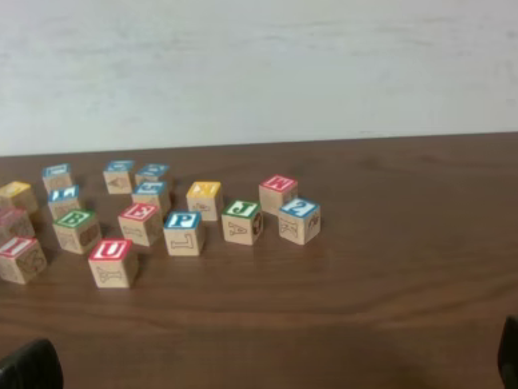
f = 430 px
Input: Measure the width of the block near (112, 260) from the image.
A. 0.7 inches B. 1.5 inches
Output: B
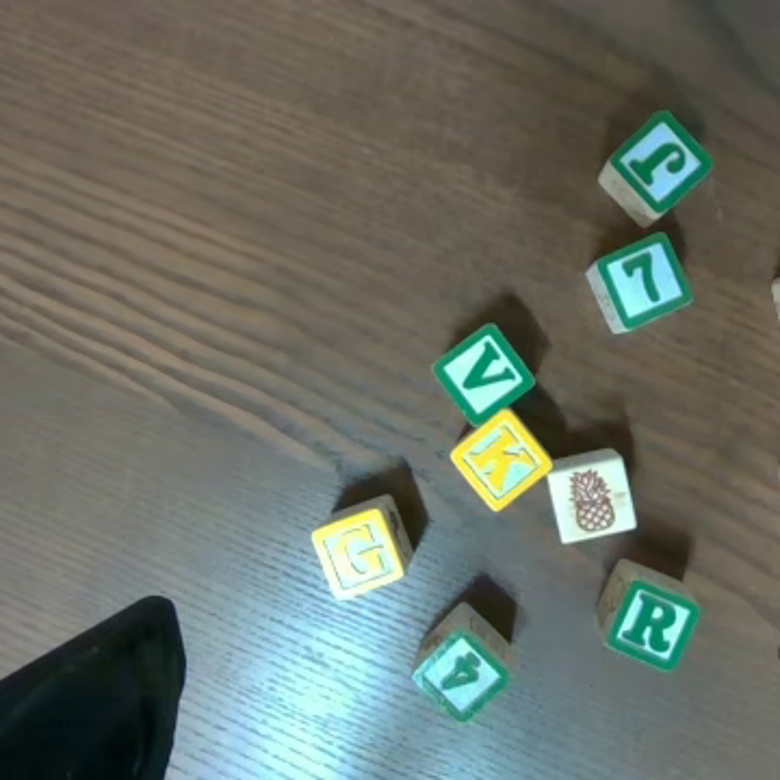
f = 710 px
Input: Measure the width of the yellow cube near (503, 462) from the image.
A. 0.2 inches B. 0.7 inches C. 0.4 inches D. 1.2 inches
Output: D
